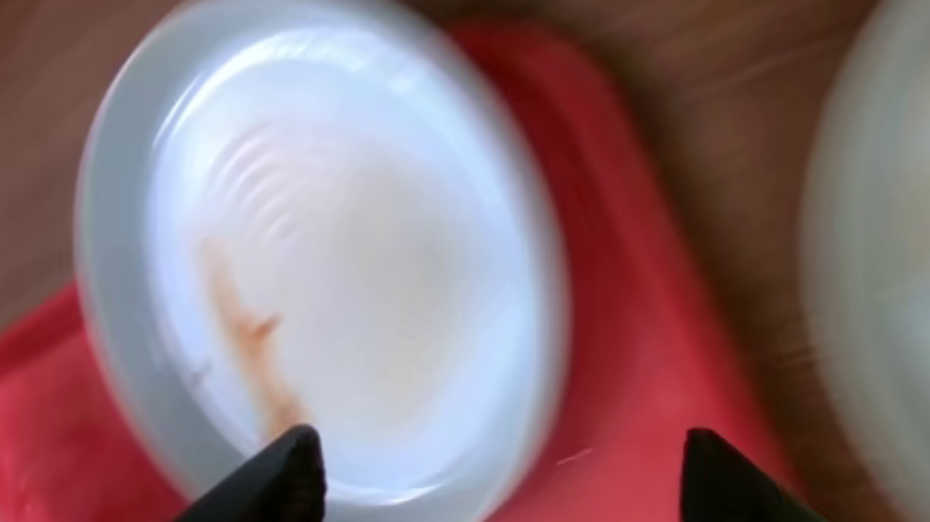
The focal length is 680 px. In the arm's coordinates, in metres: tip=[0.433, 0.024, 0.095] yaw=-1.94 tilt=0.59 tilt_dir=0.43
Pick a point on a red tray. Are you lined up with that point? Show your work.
Red tray: at (644, 462)
Going straight down, the gripper lands at: (665, 327)
Error right in the picture ≈ -0.005 m
Error up in the picture ≈ -0.039 m
Picture right, in the arm's axes = (cos(yaw), sin(yaw)) = (cos(-1.94), sin(-1.94)) = (-0.361, -0.933)
Picture up, in the arm's axes = (-sin(yaw), cos(yaw)) = (0.933, -0.361)
Move = error right × picture right + error up × picture up = -0.005 × (-0.361, -0.933) + (-0.039) × (0.933, -0.361) = (-0.035, 0.019) m
Target = tip + move = (0.433, 0.024) + (-0.035, 0.019) = (0.398, 0.043) m
Distance to move = √((-0.035)² + 0.019²) = 0.040 m
Lined up (within 0.02 m)? 0.040 ≥ 0.02, so no
